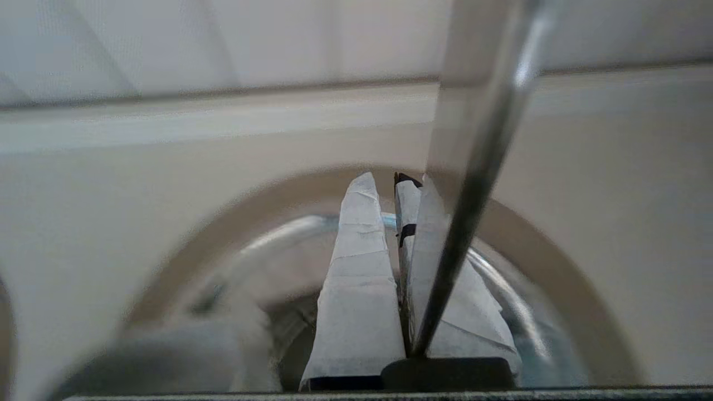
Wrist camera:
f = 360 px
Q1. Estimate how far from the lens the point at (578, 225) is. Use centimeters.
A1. 24.6 centimeters

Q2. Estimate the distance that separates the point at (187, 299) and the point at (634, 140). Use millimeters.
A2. 342 millimeters

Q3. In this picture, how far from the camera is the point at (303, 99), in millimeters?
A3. 265 millimeters

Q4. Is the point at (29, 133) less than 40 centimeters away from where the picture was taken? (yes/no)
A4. Yes

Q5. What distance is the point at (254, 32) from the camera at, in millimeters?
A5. 232 millimeters

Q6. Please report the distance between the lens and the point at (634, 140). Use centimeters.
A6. 27.8 centimeters

